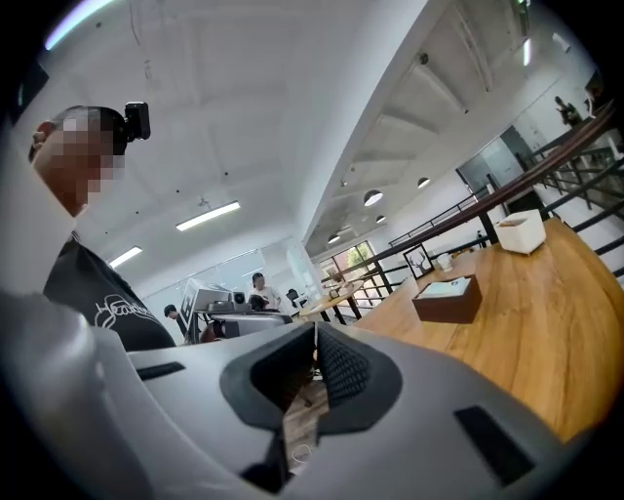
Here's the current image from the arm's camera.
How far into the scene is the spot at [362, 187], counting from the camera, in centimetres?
Maybe 501.9 cm.
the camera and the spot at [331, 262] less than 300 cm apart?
No
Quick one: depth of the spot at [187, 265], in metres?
3.031 m.
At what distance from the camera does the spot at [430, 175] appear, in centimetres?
Close to 446.1 cm.
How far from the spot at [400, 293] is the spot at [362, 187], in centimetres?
505.0 cm
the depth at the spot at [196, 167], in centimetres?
Looks like 218.2 cm.
